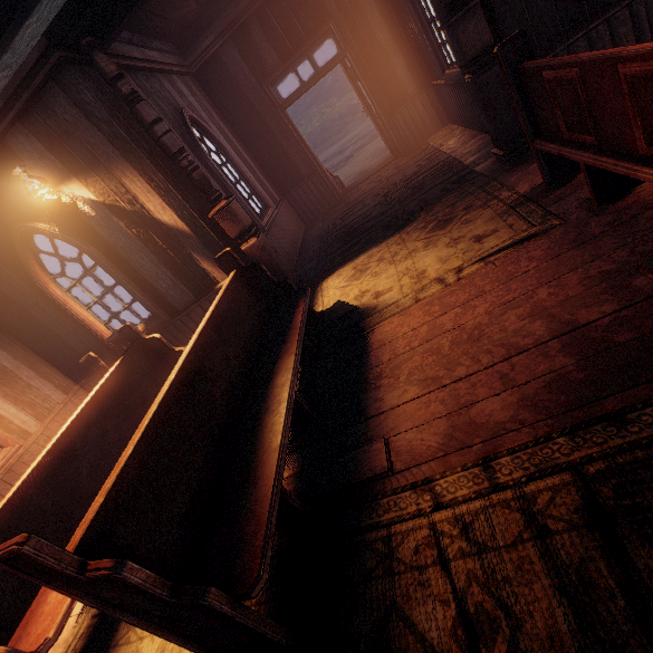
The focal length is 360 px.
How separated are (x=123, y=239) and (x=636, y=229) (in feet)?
17.7

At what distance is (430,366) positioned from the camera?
265 cm

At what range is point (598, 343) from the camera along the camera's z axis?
2.01 metres

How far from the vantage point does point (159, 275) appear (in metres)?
5.04

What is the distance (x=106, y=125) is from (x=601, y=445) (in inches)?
207

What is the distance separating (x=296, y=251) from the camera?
709 cm

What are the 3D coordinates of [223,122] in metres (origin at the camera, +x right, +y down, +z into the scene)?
(-2.15, -4.27, 7.27)

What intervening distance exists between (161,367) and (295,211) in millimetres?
5260

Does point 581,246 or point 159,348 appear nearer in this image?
point 581,246

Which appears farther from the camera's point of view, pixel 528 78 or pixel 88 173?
pixel 88 173

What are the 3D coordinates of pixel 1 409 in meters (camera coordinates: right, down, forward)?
(-4.81, 1.21, 5.19)

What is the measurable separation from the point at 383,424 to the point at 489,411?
0.71 metres

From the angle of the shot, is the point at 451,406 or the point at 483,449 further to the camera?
the point at 451,406

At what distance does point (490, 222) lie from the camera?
3.52m

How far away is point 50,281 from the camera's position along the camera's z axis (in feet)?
16.9

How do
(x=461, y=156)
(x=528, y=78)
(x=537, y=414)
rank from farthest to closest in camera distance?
(x=461, y=156) > (x=528, y=78) > (x=537, y=414)

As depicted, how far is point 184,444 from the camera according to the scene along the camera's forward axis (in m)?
2.21

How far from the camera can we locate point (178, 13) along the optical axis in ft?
19.2

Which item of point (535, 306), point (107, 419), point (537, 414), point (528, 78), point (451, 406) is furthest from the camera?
point (107, 419)

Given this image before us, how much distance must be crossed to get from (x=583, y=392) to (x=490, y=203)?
256cm

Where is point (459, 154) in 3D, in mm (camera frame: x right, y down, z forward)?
(2083, -2712, 5595)

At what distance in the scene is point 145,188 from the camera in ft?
14.3

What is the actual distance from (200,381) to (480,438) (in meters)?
1.86
